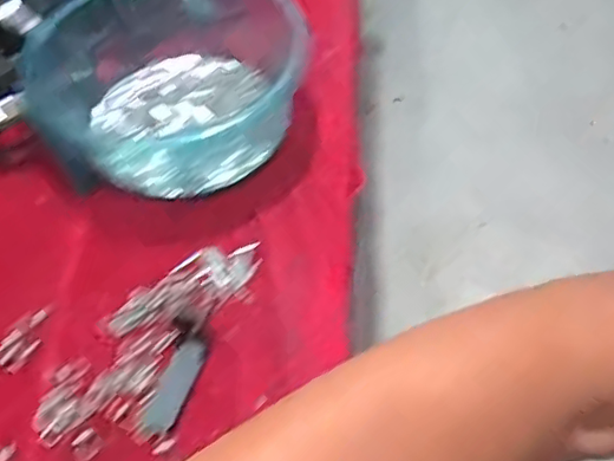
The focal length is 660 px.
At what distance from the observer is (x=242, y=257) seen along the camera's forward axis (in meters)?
0.521

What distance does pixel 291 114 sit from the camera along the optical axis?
1.896ft

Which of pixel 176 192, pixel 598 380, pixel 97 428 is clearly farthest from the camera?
pixel 176 192

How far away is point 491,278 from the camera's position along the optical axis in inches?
47.53

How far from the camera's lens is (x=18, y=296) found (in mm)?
516

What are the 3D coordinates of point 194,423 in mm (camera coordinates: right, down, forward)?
(-72, 126, 436)

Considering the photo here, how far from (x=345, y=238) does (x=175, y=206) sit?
144 mm

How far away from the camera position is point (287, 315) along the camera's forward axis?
1.586ft

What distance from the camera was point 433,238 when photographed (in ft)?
4.240

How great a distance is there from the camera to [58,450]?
0.440 m

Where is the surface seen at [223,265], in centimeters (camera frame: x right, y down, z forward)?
(-6.2, 2.7, 51.7)

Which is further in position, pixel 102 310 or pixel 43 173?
pixel 43 173

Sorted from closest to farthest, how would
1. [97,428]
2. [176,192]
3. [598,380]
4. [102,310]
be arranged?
[598,380], [97,428], [102,310], [176,192]

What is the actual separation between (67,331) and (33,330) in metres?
0.025

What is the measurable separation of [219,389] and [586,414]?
27.5cm

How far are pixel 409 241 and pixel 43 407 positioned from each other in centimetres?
94.6

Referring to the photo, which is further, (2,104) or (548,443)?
(2,104)

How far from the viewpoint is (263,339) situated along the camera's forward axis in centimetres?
47.3

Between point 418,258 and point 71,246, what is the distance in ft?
2.844

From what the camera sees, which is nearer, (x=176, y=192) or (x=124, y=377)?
(x=124, y=377)

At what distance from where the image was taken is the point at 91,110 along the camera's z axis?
2.022ft

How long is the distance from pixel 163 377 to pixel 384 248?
0.936 meters

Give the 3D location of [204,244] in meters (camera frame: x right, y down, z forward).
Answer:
(-0.079, 0.012, 0.537)
